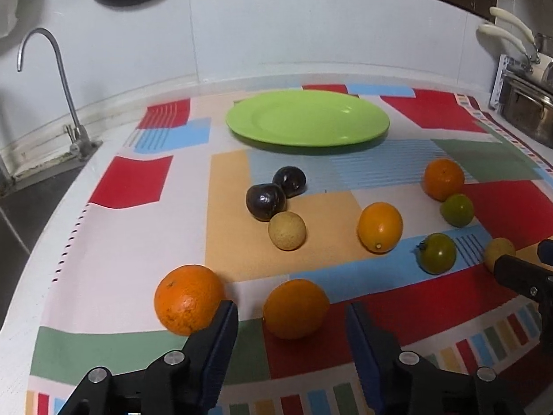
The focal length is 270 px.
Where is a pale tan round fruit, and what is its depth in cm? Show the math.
Location: (285, 229)
Edges: (281, 212), (293, 249)
Apparent span = √((293 − 281)² + (249 − 212)²) = 39 px
Physical span ≈ 2.6 cm
Depth = focal length × physical span ÷ apparent span = 270 × 2.6 ÷ 39 = 18.0 cm
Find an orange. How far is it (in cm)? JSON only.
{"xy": [189, 295], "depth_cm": 12.8}
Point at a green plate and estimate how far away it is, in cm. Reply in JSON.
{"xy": [280, 117], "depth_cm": 35.7}
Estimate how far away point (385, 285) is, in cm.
16.8
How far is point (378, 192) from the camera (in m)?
0.239
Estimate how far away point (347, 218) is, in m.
0.214
